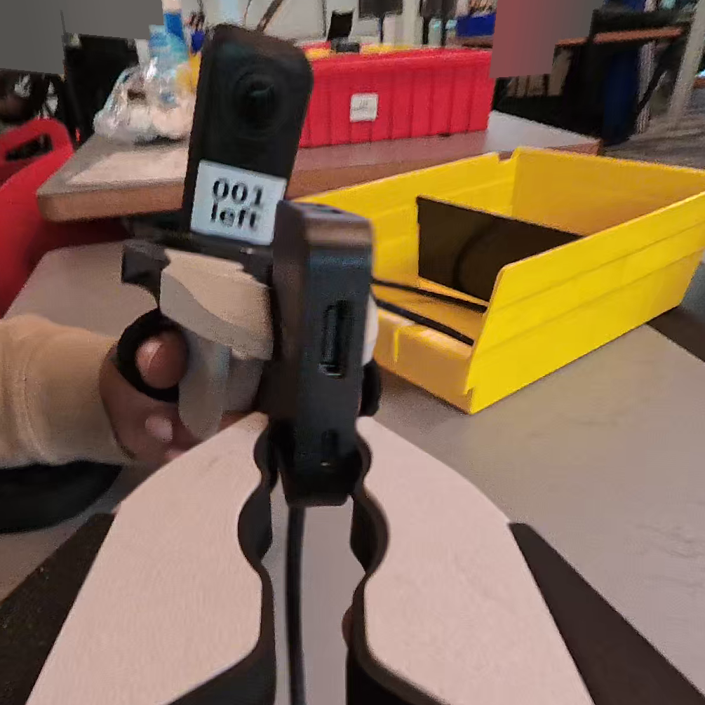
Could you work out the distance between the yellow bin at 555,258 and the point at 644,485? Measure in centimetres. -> 13.9 centimeters.
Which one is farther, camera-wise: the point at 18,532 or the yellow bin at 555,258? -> The yellow bin at 555,258.
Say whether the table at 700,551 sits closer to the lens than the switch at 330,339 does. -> No.
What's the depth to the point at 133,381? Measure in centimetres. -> 20.6 centimeters.
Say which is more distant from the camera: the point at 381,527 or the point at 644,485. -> The point at 644,485.
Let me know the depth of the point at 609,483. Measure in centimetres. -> 31.7 centimeters.
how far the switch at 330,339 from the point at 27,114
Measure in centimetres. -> 426.2 centimeters.
